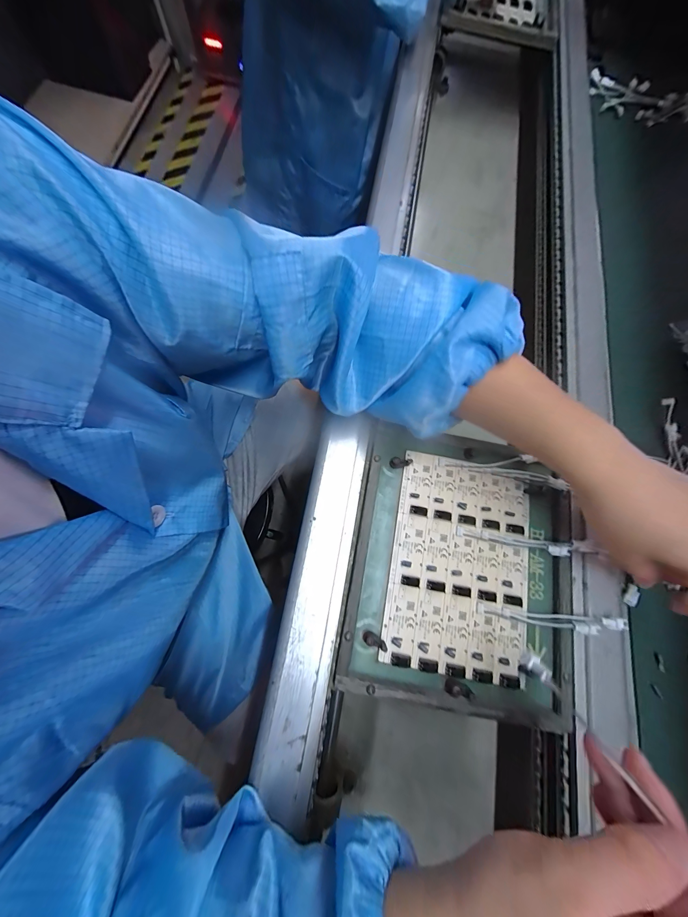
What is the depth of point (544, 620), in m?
0.25
